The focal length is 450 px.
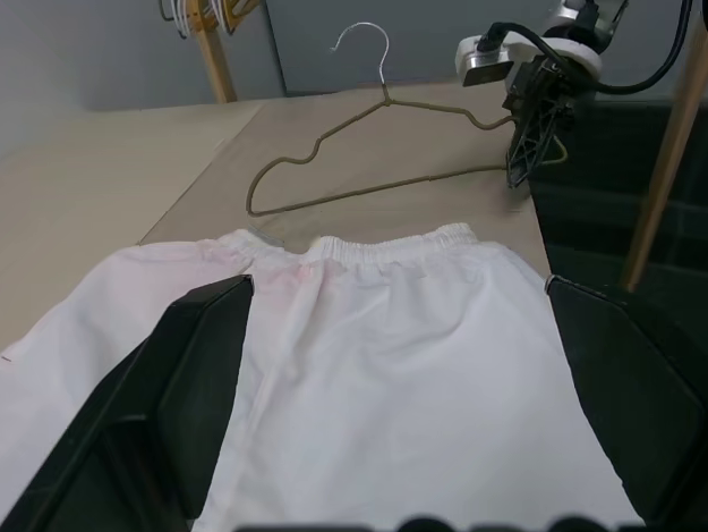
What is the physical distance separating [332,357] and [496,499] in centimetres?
12.3

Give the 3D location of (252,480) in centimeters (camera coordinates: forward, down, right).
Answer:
(23.1, 11.3, -5.4)

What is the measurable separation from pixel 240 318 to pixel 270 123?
2.067 feet

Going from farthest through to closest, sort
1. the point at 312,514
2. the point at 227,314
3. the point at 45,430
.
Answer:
the point at 45,430, the point at 312,514, the point at 227,314

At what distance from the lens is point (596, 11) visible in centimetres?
34.7

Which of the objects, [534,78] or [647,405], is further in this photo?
[534,78]

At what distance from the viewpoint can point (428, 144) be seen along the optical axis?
52.9cm

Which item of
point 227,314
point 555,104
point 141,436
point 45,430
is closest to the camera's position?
point 141,436

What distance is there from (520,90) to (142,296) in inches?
13.76

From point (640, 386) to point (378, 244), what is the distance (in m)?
0.297

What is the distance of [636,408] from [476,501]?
0.539 feet

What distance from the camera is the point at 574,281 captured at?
0.306ft

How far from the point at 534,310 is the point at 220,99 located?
2.312ft

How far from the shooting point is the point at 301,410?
258 mm

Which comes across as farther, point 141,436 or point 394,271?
point 394,271

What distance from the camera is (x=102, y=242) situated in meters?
0.462

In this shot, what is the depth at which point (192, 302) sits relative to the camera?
3.17 inches

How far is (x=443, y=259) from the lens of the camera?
1.102ft

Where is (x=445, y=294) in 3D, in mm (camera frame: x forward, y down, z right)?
(310, 20, 64)

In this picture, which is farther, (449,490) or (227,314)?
(449,490)

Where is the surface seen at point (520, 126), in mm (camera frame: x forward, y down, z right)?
(368, -117, 139)

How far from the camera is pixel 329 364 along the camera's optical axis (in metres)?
0.279

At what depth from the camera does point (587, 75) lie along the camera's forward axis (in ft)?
1.126
